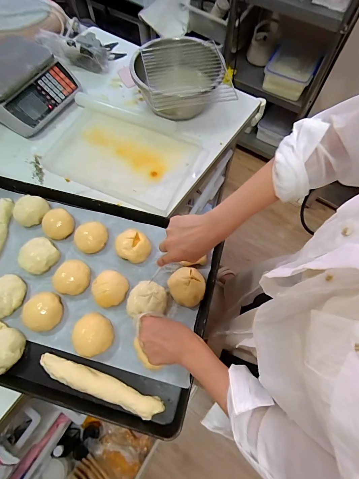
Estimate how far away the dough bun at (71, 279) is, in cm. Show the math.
Edge pixels: (52, 277), (90, 277)
Real size ≈ 8.0 cm
Size in the image = 90 − 52 = 38 px
Focal length ≈ 260 px
Distance = focal length × real size ÷ size in the image = 260 × 8.0 ÷ 38 = 54.7 cm
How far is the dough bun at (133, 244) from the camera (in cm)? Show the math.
Edge pixels: (114, 247), (151, 247)
Real size ≈ 8.1 cm
Size in the image = 151 − 114 = 37 px
Distance = focal length × real size ÷ size in the image = 260 × 8.1 ÷ 37 = 56.9 cm
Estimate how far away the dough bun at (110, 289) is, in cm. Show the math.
Edge pixels: (90, 288), (129, 288)
Real size ≈ 7.8 cm
Size in the image = 129 − 90 = 39 px
Distance = focal length × real size ÷ size in the image = 260 × 7.8 ÷ 39 = 52.0 cm
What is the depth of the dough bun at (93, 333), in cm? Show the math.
Edge pixels: (92, 312), (91, 357)
Real size ≈ 8.6 cm
Size in the image = √((92 − 91)² + (357 − 312)²) = 45 px
Distance = focal length × real size ÷ size in the image = 260 × 8.6 ÷ 45 = 49.7 cm
